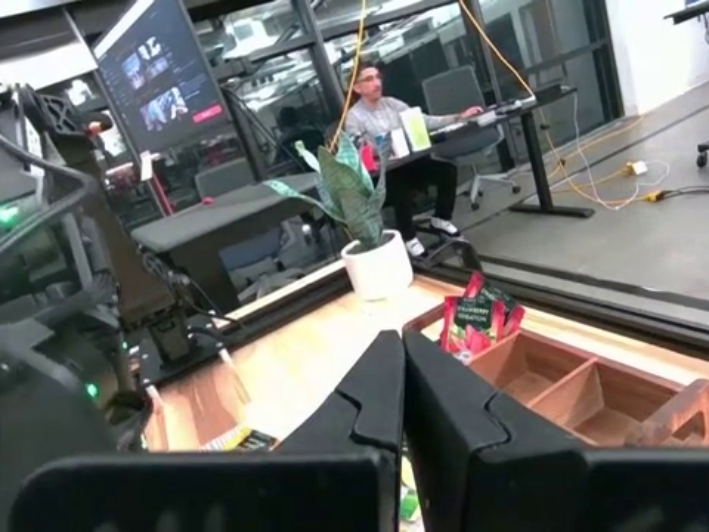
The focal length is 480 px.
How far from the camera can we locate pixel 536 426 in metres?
0.062

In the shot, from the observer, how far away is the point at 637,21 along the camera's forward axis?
4098 millimetres

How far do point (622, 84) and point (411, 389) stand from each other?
16.904ft

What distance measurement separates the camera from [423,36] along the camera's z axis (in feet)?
12.772

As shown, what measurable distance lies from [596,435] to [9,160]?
1.433ft

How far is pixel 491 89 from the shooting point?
4003 millimetres

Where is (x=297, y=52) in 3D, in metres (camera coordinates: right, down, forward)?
(-0.428, -1.614, 3.610)

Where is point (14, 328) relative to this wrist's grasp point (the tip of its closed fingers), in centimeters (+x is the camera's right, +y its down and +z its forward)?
(-15.6, 0.8, 9.3)

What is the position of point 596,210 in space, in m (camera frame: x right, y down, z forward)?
(1.499, -0.344, 2.926)

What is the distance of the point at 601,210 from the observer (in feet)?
9.512

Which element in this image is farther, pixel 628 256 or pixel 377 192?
pixel 628 256

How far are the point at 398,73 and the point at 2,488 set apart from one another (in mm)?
4091

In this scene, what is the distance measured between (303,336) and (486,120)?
214.4 cm

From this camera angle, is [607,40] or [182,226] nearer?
[182,226]

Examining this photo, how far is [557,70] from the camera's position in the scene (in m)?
4.227

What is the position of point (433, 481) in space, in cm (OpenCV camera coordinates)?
(1.3, 3.4, 7.6)

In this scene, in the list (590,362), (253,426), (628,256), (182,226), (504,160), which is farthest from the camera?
(504,160)

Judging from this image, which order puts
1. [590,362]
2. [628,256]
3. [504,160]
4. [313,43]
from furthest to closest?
1. [504,160]
2. [313,43]
3. [628,256]
4. [590,362]

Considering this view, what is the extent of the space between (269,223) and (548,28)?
414.8cm

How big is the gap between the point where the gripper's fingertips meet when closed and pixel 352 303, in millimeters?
623

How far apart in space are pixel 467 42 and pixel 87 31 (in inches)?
112.63

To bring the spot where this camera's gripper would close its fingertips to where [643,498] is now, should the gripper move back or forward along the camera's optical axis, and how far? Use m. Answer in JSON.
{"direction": "back", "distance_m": 0.074}

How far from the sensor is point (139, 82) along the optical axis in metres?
1.174

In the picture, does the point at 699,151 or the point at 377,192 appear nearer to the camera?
the point at 377,192

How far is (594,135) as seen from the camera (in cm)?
434.8

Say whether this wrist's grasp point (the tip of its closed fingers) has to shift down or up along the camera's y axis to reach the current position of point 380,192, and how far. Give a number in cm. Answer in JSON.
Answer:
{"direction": "up", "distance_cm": 12.2}

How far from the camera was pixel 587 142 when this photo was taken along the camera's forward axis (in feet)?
14.051
